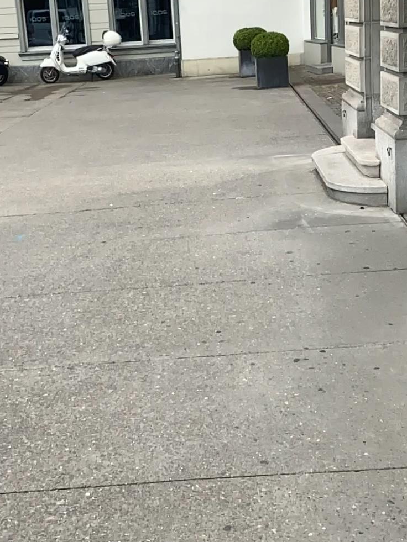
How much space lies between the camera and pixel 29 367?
4.30 m

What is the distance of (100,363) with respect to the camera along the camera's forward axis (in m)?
4.29

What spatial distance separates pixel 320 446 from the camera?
3361 millimetres

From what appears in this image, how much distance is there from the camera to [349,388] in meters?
3.82

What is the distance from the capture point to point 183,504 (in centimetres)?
306

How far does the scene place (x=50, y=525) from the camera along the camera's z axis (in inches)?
118

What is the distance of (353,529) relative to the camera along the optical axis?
9.35 feet

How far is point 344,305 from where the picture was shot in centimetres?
481
